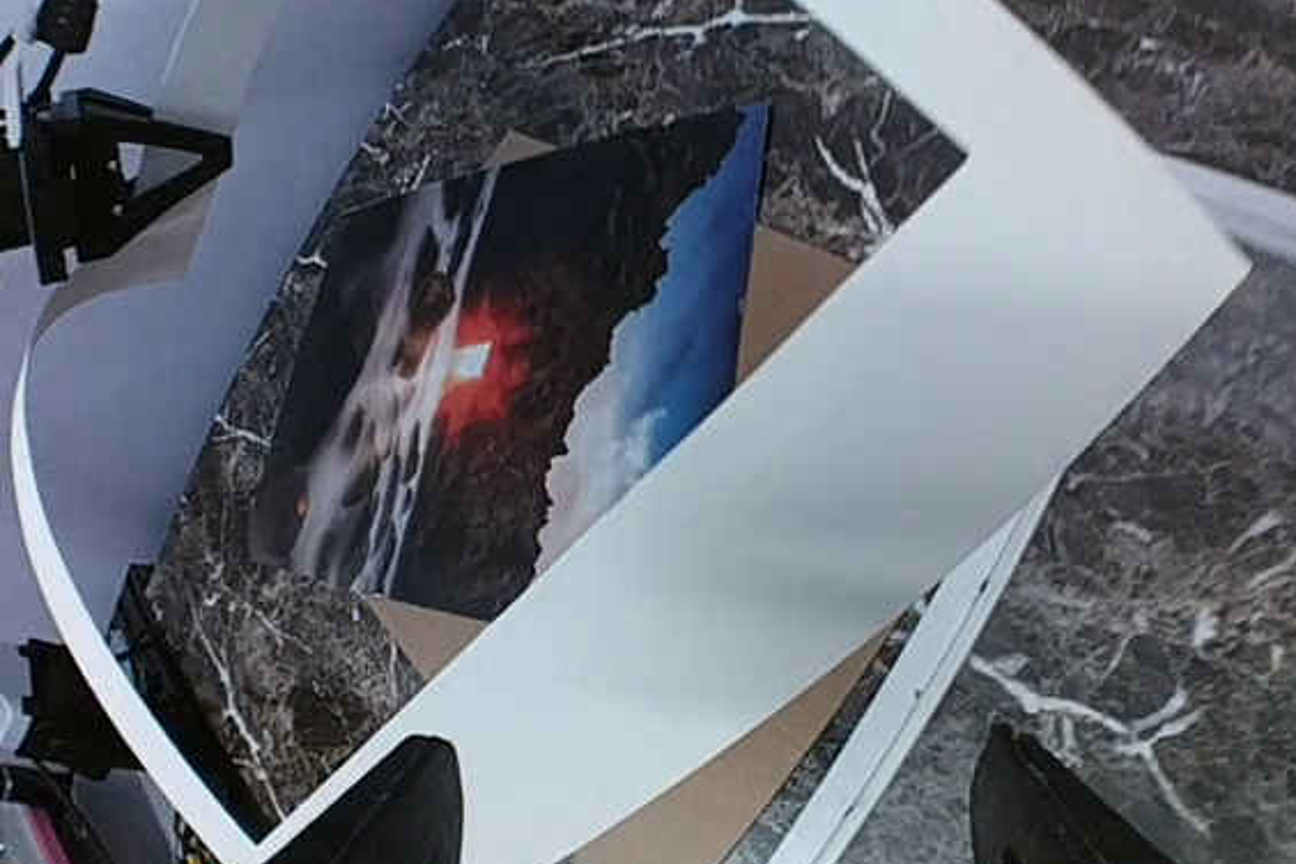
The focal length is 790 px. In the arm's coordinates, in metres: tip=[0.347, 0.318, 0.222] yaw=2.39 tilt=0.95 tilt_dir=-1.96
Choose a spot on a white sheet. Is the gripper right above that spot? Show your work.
White sheet: pixel (1060, 267)
Where the gripper would land: (967, 725)
Offset right in the picture: about 0.052 m
Offset up in the picture: about 0.069 m
Picture right, in the arm's axes = (cos(yaw), sin(yaw)) = (cos(2.39), sin(2.39)) = (-0.731, 0.683)
Picture up, in the arm's axes = (-sin(yaw), cos(yaw)) = (-0.683, -0.731)
Move = offset right * picture right + offset up * picture up = 0.052 * (-0.731, 0.683) + 0.069 * (-0.683, -0.731) = (-0.085, -0.015) m
New position = tip + move = (0.347, 0.318) + (-0.085, -0.015) = (0.262, 0.303) m
Distance to move = sqrt((-0.085)^2 + (-0.015)^2) = 0.086 m
Lined up (within 0.02 m)? 0.086 >= 0.02, so no
